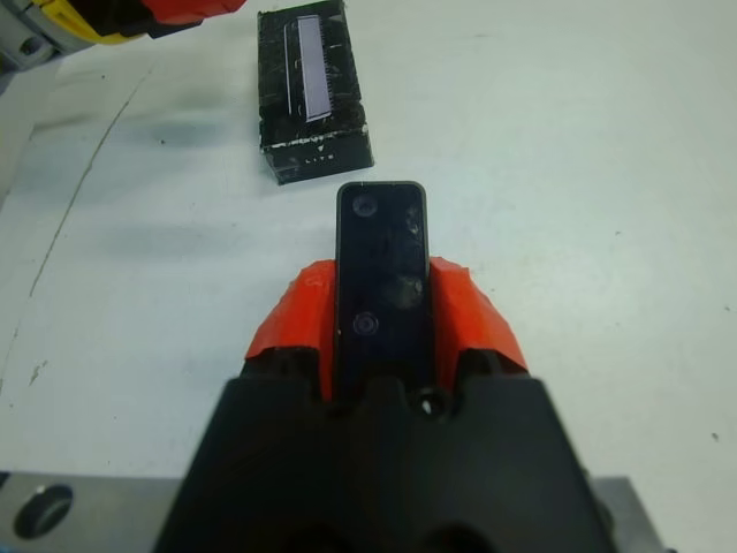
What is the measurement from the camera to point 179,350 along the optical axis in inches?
6.34

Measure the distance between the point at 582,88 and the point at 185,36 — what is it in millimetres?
277

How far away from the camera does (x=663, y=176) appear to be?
0.16 meters

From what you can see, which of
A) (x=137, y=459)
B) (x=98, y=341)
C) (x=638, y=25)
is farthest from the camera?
(x=638, y=25)

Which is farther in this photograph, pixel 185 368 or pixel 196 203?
pixel 196 203

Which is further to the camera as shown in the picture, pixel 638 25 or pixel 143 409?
pixel 638 25

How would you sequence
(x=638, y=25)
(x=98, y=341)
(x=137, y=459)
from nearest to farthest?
(x=137, y=459), (x=98, y=341), (x=638, y=25)

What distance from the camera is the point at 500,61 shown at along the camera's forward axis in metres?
0.20

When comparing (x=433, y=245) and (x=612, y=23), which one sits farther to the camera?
(x=612, y=23)

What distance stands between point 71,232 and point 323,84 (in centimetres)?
16.7

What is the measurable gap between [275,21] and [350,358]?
21.2 centimetres

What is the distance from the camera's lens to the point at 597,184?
0.17 meters

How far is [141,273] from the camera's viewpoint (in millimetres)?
180

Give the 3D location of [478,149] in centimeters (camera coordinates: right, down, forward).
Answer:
(5.2, -7.9, 18.2)

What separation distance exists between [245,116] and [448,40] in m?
0.14

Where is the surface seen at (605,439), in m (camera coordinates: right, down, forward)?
(0.084, 0.052, 0.127)

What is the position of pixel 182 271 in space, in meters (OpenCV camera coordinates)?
(-0.102, -0.014, 0.177)

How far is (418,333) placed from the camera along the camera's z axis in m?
0.11

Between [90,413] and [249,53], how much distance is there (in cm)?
23.9

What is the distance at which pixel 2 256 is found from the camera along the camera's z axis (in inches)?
7.77

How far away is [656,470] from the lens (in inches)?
4.78

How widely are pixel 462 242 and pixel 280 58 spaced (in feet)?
0.47

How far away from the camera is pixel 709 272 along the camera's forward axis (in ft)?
0.47
